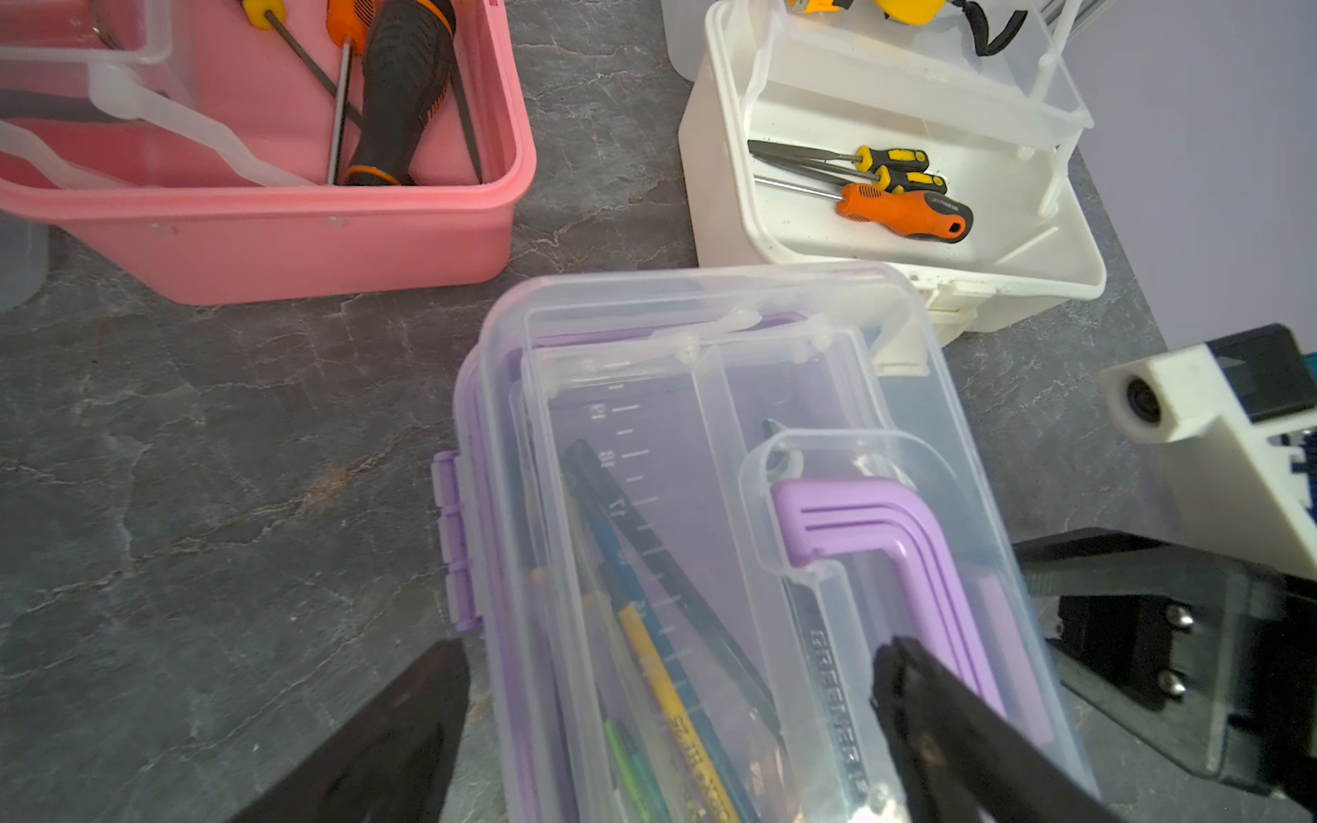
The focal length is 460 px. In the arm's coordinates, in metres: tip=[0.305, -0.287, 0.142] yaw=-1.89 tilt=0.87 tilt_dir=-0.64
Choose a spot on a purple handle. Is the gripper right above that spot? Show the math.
Purple handle: pixel (839, 516)
Spot straight below the gripper: (563, 621)
Gap right in the picture ≈ 0.050 m
Gap up in the picture ≈ 0.031 m
Picture right, in the arm's axes = (cos(yaw), sin(yaw)) = (cos(-1.89), sin(-1.89)) = (-0.314, -0.949)
Picture up, in the arm's axes = (-sin(yaw), cos(yaw)) = (0.949, -0.314)
Move = gap right × picture right + gap up × picture up = 0.050 × (-0.314, -0.949) + 0.031 × (0.949, -0.314) = (0.014, -0.057) m
New position = tip + move = (0.305, -0.287) + (0.014, -0.057) = (0.319, -0.344) m
Distance to move = √(0.014² + (-0.057)²) = 0.059 m
Lined up (within 0.02 m)? 0.059 ≥ 0.02, so no
